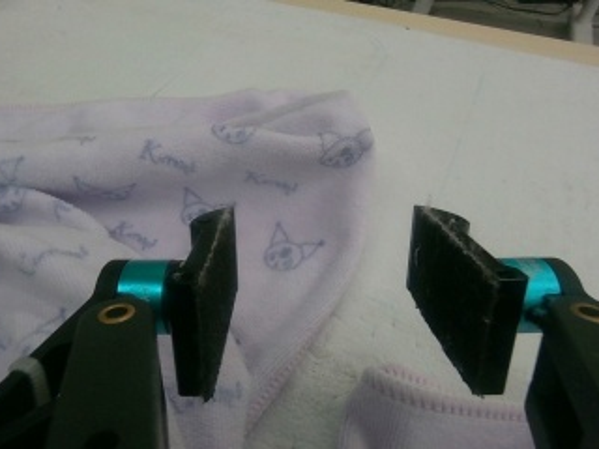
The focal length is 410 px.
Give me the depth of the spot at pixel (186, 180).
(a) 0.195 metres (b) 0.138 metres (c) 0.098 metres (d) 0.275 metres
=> a
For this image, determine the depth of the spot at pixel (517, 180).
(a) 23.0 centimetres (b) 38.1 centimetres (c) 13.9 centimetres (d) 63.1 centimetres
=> a
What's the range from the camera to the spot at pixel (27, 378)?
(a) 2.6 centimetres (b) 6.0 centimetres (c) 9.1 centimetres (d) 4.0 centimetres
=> b
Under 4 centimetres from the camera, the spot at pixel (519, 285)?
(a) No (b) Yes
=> a
